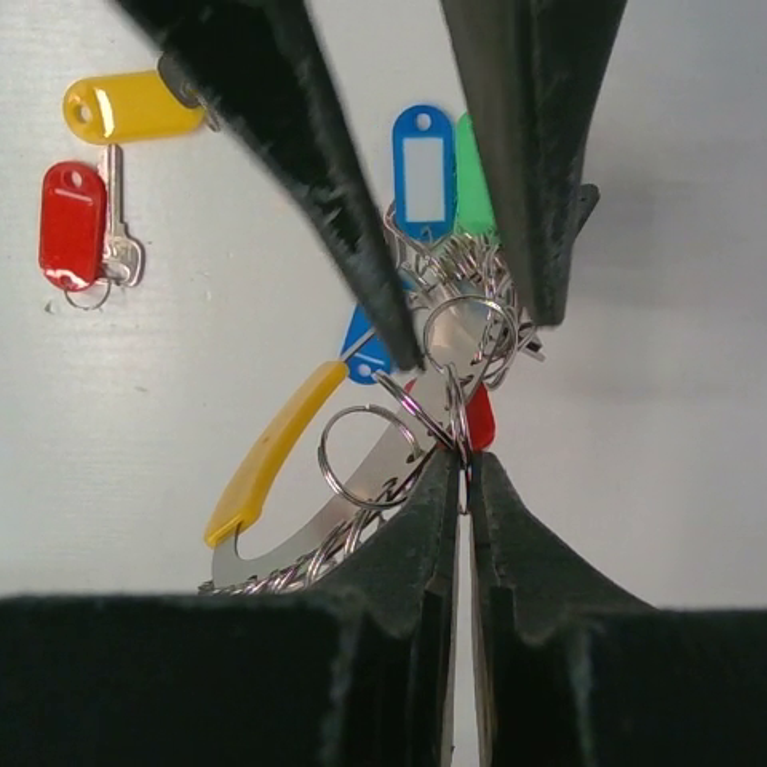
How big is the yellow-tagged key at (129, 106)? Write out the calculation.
Physical span ≈ 4.1 cm
Edge pixels: (64, 115), (178, 101)
Apparent span = √((178 − 64)² + (115 − 101)²) = 115 px
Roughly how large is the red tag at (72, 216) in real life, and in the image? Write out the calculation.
Physical span ≈ 4.8 cm
Edge pixels: (69, 289), (75, 162)
Apparent span = √((75 − 69)² + (289 − 162)²) = 127 px
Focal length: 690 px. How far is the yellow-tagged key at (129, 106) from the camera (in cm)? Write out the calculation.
Depth = focal length × physical span / apparent span = 690 × 4.1 / 115 = 24.6 cm
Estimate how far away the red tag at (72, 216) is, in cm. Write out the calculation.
Depth = focal length × physical span / apparent span = 690 × 4.8 / 127 = 26.1 cm
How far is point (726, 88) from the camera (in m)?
0.26
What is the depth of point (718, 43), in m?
0.25
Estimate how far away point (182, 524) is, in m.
0.31
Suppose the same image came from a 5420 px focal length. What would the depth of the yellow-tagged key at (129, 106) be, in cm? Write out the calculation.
Depth = focal length × physical span / apparent span = 5420 × 4.1 / 115 = 193.2 cm
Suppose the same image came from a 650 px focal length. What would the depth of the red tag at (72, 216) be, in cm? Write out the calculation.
Depth = focal length × physical span / apparent span = 650 × 4.8 / 127 = 24.6 cm
